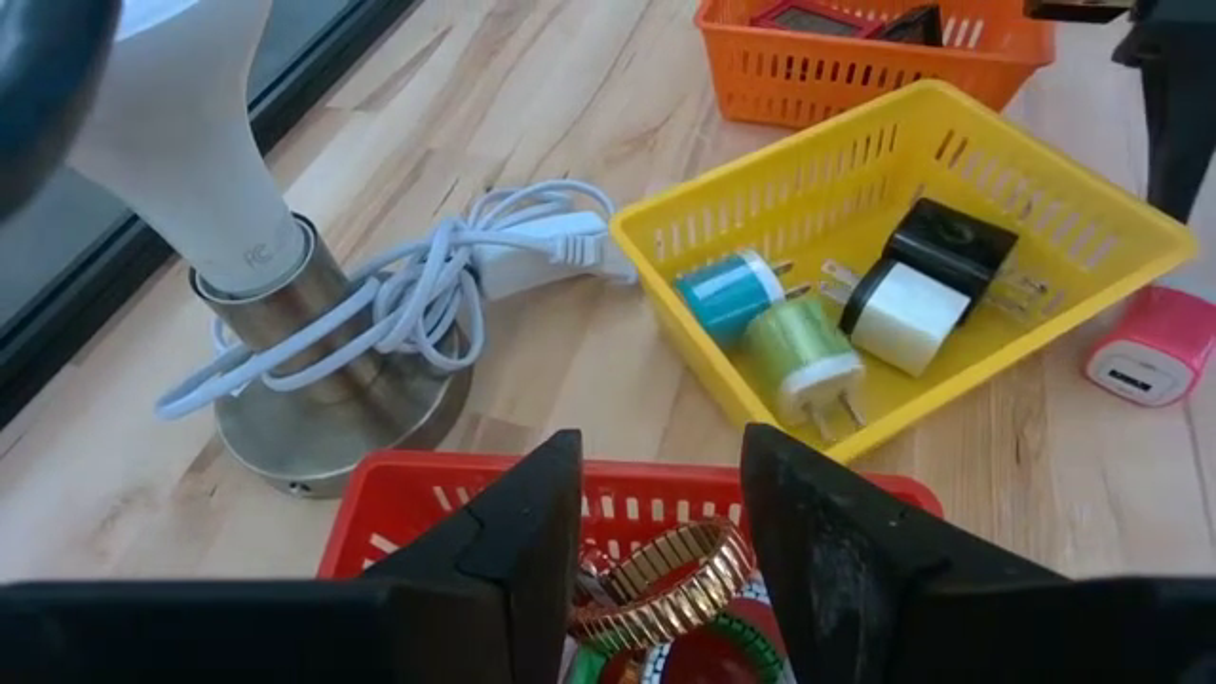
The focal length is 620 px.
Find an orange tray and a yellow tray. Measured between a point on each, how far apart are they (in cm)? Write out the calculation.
Orange tray: pixel (835, 69), depth ≈ 28.3 cm
Yellow tray: pixel (1064, 171), depth ≈ 21.2 cm
Gap in the image plane ≈ 8.7 cm
Depth gap = 28.3 - 21.2 = 7.1 cm
Total distance = sqrt(gap in the image plane^2 + depth gap^2) = sqrt(8.7^2 + 7.1^2) = 11.2 cm
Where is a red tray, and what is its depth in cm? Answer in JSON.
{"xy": [627, 512], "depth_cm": 17.1}
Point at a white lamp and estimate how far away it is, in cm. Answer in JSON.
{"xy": [227, 209], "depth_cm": 16.4}
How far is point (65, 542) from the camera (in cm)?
22.7
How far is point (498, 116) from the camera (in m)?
0.357
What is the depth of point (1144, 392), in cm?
21.6
